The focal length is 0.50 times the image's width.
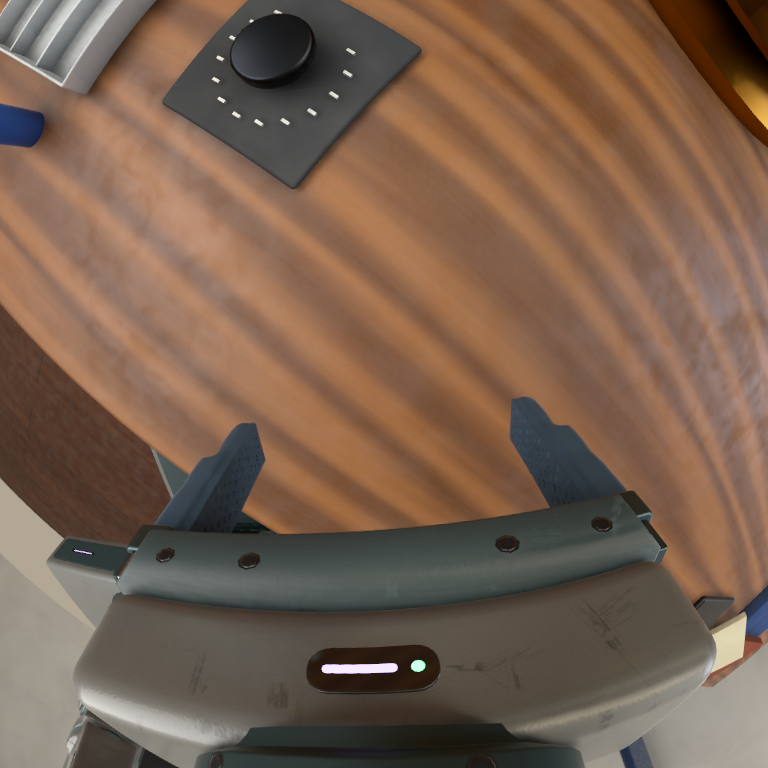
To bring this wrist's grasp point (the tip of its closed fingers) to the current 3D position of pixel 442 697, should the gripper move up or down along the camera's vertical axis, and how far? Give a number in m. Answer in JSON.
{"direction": "down", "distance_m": 0.021}

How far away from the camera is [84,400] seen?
1081 mm

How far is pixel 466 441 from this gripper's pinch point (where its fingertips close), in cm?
13.7

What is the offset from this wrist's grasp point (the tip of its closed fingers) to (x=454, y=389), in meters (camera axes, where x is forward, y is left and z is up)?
(0.104, -0.050, 0.017)

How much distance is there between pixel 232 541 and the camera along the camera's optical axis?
0.072m

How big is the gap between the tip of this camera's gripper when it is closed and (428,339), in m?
0.108

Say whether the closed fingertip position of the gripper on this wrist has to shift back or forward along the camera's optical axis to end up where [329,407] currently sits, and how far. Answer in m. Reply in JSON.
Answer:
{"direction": "forward", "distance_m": 0.109}

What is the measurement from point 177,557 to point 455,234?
227 mm

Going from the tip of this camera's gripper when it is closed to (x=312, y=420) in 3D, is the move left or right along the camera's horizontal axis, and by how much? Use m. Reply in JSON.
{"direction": "left", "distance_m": 0.052}

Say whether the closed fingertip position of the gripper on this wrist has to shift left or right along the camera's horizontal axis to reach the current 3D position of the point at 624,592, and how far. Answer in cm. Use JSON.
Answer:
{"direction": "right", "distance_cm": 4.0}

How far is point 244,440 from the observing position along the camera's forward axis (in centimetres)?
14.6

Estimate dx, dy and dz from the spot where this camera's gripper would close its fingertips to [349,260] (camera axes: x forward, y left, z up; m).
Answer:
(0.072, 0.022, 0.100)

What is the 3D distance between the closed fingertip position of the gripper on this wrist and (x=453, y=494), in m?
0.165

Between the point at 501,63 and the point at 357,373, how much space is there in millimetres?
242

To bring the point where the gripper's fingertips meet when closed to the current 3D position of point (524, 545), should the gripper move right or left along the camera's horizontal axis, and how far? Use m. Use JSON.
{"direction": "right", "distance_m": 0.026}

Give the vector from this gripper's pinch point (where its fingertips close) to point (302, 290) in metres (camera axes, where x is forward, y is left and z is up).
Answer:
(0.079, 0.054, 0.082)

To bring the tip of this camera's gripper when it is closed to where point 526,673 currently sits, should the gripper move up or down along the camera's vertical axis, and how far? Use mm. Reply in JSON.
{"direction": "down", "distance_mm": 19}

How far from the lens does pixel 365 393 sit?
0.268 metres

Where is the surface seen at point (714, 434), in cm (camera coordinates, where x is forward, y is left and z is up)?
(28.7, -34.2, -5.2)

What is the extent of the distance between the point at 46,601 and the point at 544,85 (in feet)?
10.799
